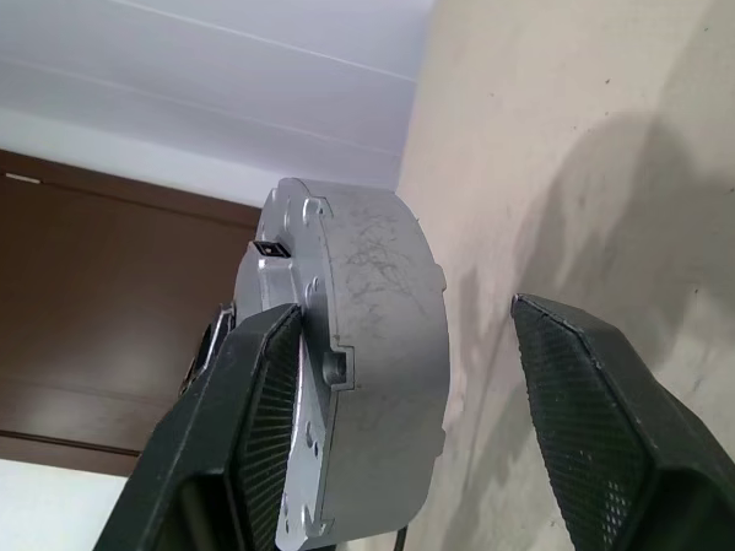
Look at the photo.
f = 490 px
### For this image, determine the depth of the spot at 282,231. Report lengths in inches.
Looks like 5.2 inches.

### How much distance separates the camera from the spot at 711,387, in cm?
Looks like 11.3 centimeters.

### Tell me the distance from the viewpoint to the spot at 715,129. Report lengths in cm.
Depth: 12.7 centimeters.

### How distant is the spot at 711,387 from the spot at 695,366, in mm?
Looks like 7 millimeters.

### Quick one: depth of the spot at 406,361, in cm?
Roughly 9.3 centimeters from the viewpoint.

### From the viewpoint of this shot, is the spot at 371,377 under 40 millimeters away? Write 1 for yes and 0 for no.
0

